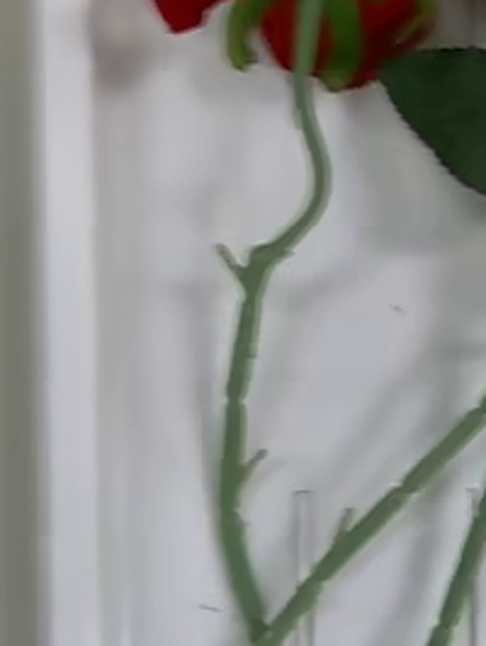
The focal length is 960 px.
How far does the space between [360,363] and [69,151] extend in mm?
102

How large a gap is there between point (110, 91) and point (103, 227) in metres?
0.038

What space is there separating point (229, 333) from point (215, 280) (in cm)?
1.6

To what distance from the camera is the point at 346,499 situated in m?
0.278

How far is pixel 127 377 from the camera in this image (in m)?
0.268

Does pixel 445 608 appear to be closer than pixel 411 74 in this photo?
No

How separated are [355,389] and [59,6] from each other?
13.2 cm

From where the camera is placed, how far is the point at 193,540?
0.275 meters

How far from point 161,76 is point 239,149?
30mm

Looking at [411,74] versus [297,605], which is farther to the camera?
[297,605]

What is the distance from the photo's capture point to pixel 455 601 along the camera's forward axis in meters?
0.268

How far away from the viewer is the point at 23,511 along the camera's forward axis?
0.281 meters

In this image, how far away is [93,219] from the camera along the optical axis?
233 mm

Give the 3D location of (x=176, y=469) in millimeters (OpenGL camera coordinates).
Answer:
(-19, -41, -273)

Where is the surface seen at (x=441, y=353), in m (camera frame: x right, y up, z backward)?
(0.055, -0.008, -0.277)

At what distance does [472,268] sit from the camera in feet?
0.903

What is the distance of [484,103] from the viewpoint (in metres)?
0.240

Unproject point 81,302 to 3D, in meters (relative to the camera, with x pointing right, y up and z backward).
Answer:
(-0.040, 0.005, -0.235)

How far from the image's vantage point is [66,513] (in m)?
0.241

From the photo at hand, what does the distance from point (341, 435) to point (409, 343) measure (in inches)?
1.27

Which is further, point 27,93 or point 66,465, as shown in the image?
point 27,93
